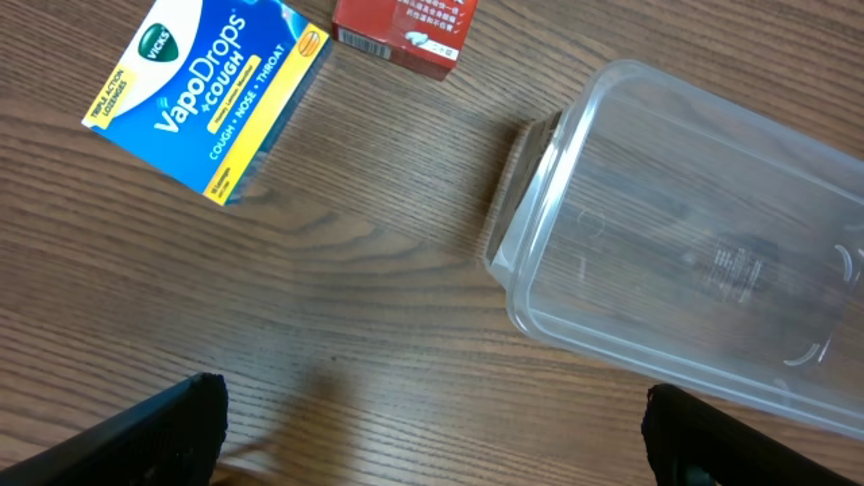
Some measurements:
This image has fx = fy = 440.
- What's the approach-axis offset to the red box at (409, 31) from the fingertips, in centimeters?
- approx. 19.8 centimeters
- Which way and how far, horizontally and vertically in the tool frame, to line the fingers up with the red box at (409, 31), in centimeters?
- left 1.3 centimeters and up 7.2 centimeters
